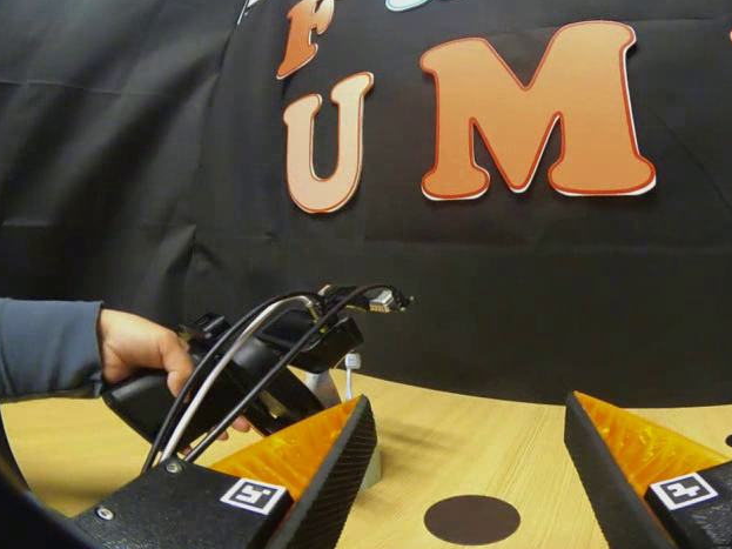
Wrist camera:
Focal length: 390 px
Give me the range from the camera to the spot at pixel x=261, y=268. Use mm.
Its depth is about 939mm.
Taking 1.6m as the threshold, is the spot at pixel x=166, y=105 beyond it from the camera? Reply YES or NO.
NO.
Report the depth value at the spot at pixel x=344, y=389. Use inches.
Roughly 26.2in.
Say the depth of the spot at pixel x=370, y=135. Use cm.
Approximately 64.8cm.
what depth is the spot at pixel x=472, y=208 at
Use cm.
Estimated at 53.6cm.
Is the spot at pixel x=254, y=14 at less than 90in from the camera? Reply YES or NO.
YES.
